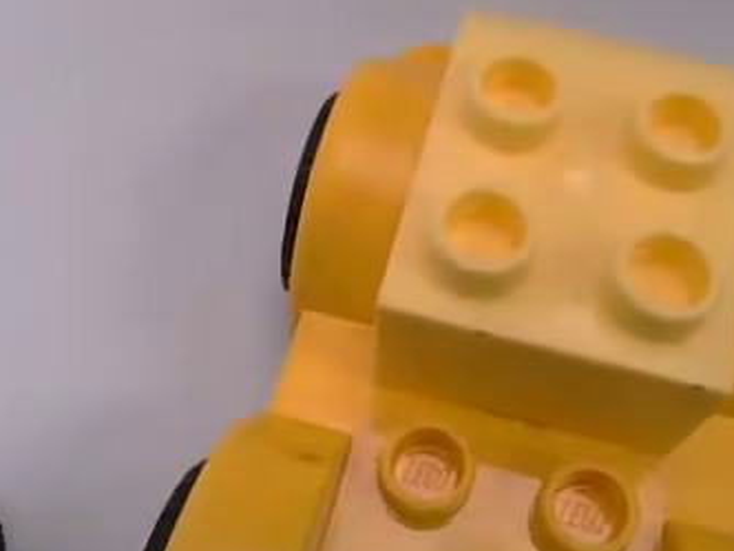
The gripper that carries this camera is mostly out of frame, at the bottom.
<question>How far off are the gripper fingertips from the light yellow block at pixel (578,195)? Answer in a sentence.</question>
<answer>From the fingertips, the distance to the light yellow block at pixel (578,195) comes to 4.2 centimeters.</answer>
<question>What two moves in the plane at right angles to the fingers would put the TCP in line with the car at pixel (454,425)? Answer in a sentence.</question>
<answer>Lining up the fingers on the car at pixel (454,425) means moving them 0.4 centimeters to the right and 1.6 centimeters up.</answer>
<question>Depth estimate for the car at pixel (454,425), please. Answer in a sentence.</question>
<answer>Along the camera's viewing axis, the car at pixel (454,425) is 8.7 centimeters out.</answer>
